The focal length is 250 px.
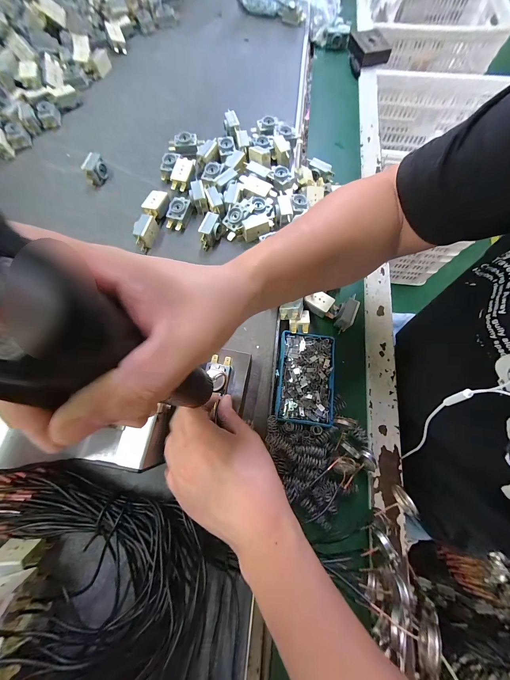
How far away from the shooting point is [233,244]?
14.83 inches

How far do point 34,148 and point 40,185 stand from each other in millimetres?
88

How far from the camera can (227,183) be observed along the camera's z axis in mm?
375

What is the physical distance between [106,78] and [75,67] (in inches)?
2.06

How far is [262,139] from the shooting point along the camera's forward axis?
406 millimetres

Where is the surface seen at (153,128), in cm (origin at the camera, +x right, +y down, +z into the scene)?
(-18.1, -38.0, 45.0)

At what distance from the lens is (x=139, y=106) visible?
466mm

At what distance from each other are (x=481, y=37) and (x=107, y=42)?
119.3cm

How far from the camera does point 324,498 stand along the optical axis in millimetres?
290

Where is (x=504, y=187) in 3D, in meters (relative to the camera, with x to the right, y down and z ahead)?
(0.179, -0.110, 0.181)

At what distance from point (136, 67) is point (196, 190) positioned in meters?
0.379

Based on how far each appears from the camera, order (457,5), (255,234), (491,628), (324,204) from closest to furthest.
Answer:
(324,204)
(255,234)
(491,628)
(457,5)

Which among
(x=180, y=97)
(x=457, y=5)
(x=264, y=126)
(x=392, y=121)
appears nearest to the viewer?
(x=264, y=126)

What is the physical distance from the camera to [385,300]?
376mm

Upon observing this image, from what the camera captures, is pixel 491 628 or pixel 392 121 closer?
pixel 491 628

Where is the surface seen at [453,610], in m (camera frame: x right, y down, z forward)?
(0.463, 0.630, 0.584)

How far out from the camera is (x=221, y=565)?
9.19 inches

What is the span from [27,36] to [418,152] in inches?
28.30

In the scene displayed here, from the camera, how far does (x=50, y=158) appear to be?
16.98 inches

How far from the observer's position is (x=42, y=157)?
432mm

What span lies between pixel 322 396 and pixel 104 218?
0.418 metres

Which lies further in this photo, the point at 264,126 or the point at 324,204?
the point at 264,126

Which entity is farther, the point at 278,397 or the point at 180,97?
the point at 180,97
